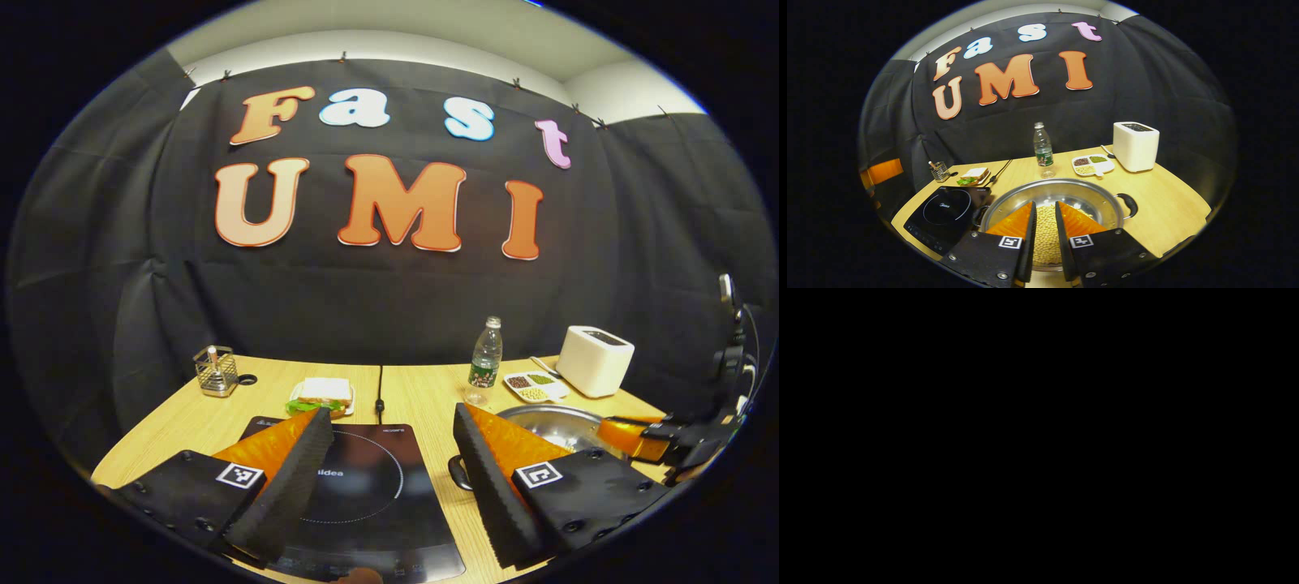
Identify whichever of the point at 974,77 and the bean-filled pot at 1085,192 lies farther from the camera.
The point at 974,77.
What margin of depth does the point at 1111,67 have over the point at 999,207?
29.7 centimetres.
How far is the point at 1102,71 from where the picture was taken?
55.5 centimetres.
Camera-to-point at 1097,57 range?
52.5 centimetres.
depth from camera for the point at 1092,149
62.1 centimetres.
Give the depth of the point at 1116,114 relative to the camera.
64.0 centimetres.
